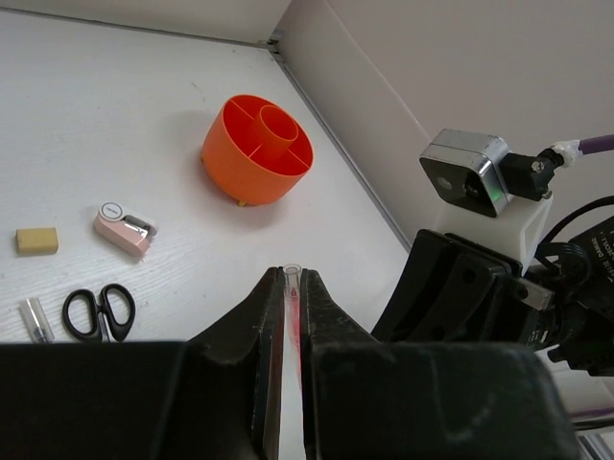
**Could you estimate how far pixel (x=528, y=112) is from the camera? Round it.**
Around 25 inches.

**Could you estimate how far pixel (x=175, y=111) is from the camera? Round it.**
Around 23 inches.

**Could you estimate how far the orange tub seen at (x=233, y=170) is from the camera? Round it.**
Around 20 inches.

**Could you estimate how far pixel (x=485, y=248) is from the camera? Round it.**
Around 8 inches.

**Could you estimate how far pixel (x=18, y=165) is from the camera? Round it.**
Around 16 inches.

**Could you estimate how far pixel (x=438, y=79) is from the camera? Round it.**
Around 28 inches.

